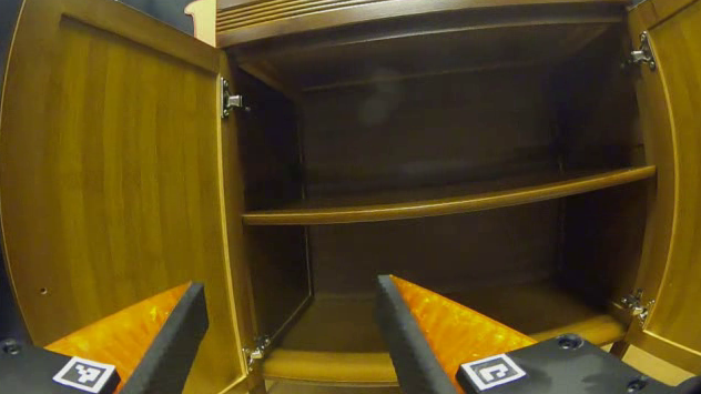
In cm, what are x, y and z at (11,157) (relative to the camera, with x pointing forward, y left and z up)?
(13.5, 19.2, 1.4)

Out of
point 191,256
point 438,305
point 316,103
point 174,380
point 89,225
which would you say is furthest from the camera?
point 316,103

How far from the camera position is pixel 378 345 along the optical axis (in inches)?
21.50

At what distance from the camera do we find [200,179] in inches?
13.56

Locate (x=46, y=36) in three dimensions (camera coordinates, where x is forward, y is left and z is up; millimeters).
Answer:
(143, 195, 109)

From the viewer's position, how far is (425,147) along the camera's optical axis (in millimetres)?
715

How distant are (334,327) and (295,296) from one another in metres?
0.10

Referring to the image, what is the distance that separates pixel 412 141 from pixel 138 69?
1.847ft

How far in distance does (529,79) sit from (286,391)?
2.659 ft

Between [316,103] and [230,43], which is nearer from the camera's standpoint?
[230,43]

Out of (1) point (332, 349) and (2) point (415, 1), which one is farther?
(1) point (332, 349)

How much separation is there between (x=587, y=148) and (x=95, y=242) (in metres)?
0.70

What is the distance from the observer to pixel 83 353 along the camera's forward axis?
0.08m

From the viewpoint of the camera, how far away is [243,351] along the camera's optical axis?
41.5 cm

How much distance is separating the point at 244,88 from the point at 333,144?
0.985 feet

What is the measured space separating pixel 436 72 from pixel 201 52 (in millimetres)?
497

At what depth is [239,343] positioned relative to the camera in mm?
412

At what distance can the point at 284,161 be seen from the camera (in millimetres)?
628

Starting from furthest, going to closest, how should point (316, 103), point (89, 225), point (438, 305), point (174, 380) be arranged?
point (316, 103) → point (89, 225) → point (438, 305) → point (174, 380)

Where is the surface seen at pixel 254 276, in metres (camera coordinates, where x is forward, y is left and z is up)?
(0.472, 0.127, -0.130)

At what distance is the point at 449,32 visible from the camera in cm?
37.2

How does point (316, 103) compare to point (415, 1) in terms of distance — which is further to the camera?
point (316, 103)

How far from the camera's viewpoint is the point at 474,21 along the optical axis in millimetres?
352
